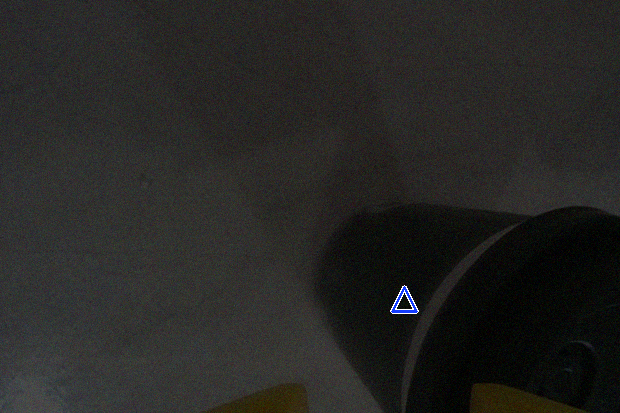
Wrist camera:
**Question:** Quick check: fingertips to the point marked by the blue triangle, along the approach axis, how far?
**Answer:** 3.7 centimetres forward.

